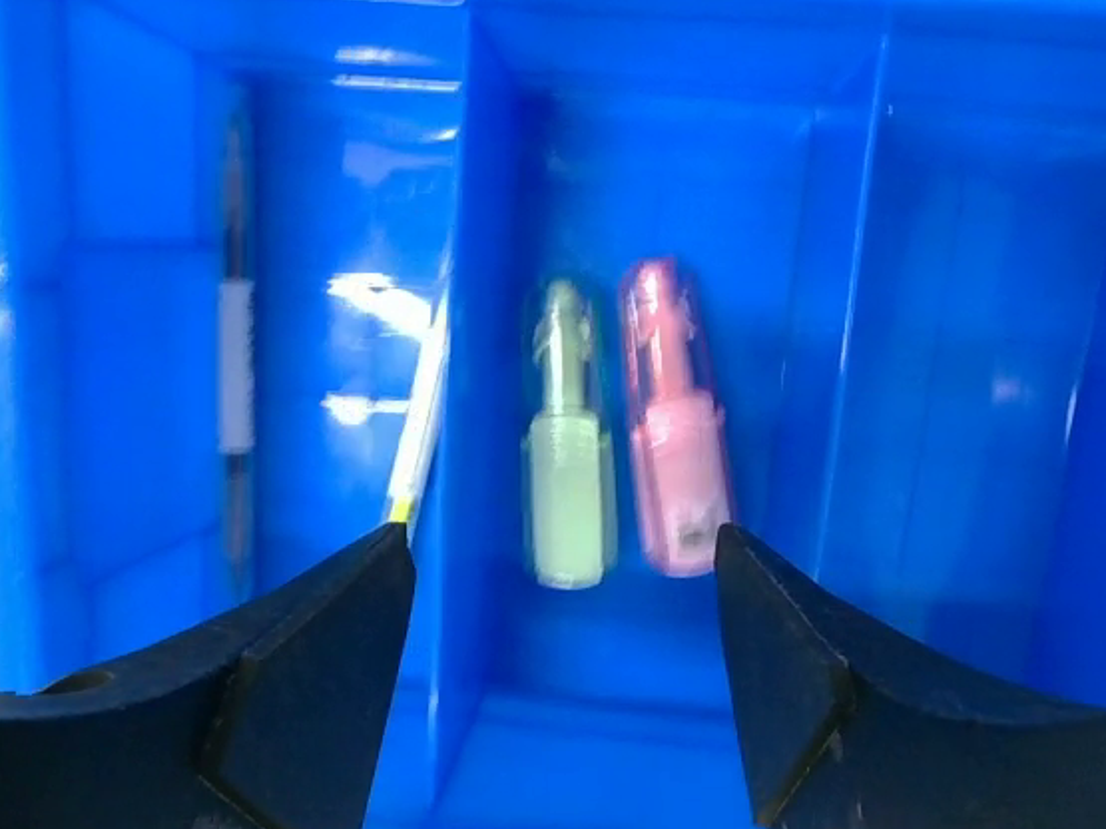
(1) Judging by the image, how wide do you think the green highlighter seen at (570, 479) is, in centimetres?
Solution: 2 cm.
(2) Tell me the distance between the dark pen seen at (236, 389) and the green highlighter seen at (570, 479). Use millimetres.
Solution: 101 mm.
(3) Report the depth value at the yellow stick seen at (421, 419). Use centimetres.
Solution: 23 cm.
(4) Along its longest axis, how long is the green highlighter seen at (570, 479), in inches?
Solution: 3 in.
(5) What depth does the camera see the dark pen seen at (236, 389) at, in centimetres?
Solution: 22 cm.
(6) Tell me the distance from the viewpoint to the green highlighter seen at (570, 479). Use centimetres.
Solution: 21 cm.
